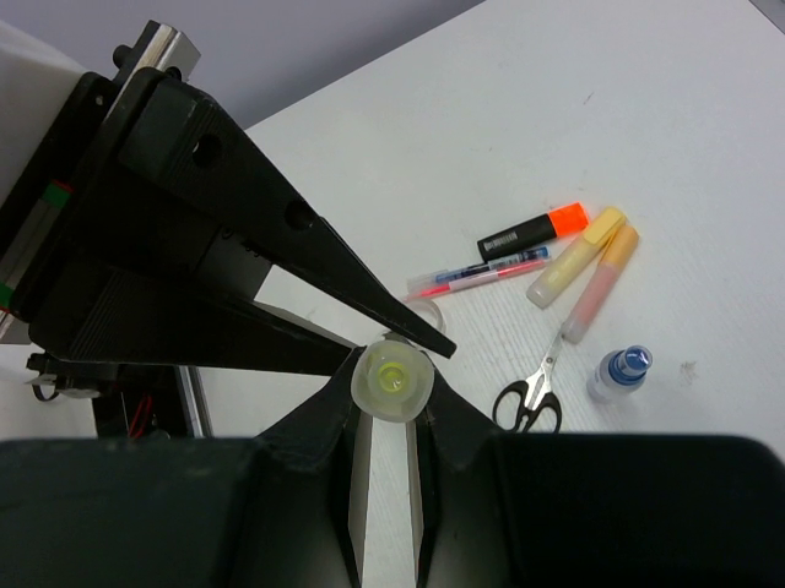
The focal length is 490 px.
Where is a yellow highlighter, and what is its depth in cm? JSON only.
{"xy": [557, 276], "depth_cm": 45.0}
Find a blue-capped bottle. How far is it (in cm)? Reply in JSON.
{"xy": [620, 374], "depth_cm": 32.5}
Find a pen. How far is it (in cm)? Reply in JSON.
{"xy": [488, 276], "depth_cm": 47.4}
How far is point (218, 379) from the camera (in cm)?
52.0
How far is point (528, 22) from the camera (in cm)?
55.9
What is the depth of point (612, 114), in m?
0.497
